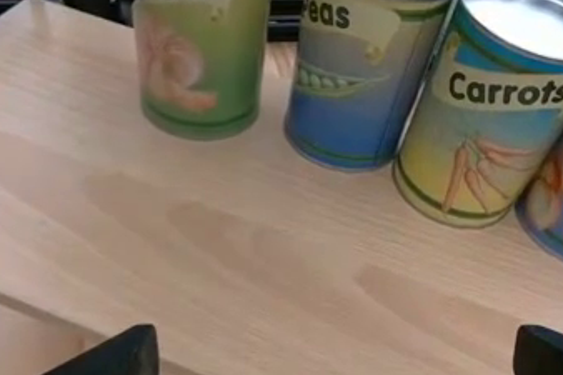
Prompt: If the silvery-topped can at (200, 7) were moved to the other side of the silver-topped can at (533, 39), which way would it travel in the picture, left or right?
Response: right

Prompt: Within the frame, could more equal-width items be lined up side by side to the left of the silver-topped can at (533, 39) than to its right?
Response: yes

